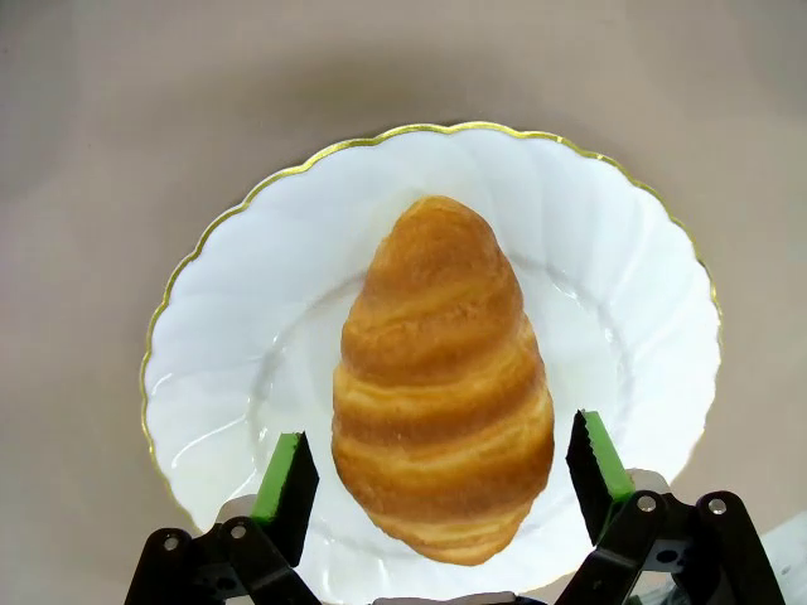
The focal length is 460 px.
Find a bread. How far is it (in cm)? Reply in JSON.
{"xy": [444, 446], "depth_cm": 11.4}
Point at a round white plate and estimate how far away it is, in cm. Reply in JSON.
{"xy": [621, 305], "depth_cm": 14.0}
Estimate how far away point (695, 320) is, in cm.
14.3
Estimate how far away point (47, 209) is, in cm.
12.0
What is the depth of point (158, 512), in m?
0.179
